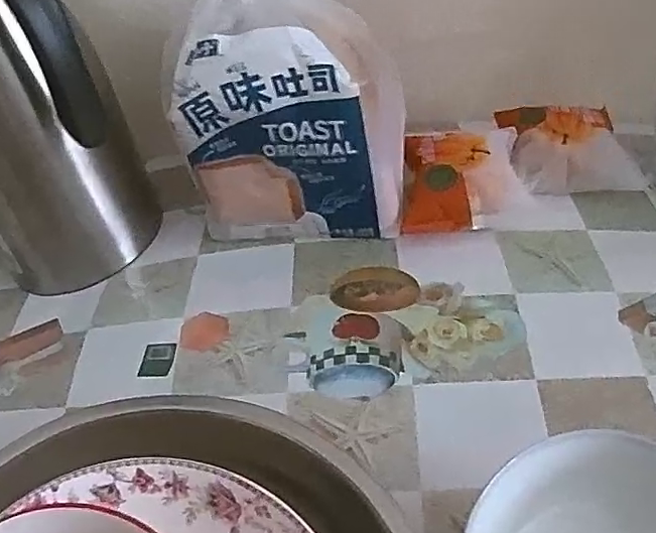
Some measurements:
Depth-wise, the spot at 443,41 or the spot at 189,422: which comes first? the spot at 189,422
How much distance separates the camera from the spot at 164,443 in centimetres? roughly 24.8 centimeters
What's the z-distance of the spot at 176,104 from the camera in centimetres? roughly 35.0 centimeters
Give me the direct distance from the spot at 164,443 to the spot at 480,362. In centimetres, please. roughly 17.3 centimeters
